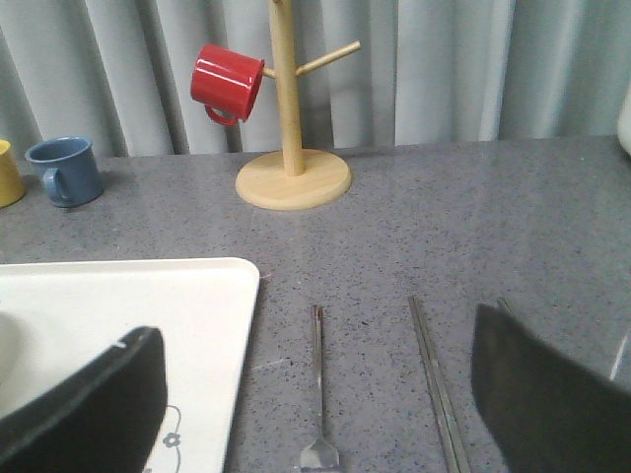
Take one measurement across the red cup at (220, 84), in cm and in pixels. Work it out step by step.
Actual span ≈ 7.1 cm
Opposite edges: (193, 76), (256, 96)
Span in pixels = sqrt((256 - 193)^2 + (96 - 76)^2) = 66 px
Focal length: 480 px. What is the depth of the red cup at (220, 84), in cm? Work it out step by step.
Distance from the camera = focal length * actual span / span in pixels = 480 * 7.1 / 66 = 51.6 cm
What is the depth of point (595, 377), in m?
0.085
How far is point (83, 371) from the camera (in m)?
0.092
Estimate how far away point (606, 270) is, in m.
0.448
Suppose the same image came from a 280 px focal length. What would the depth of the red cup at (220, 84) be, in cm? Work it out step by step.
Distance from the camera = focal length * actual span / span in pixels = 280 * 7.1 / 66 = 30.1 cm
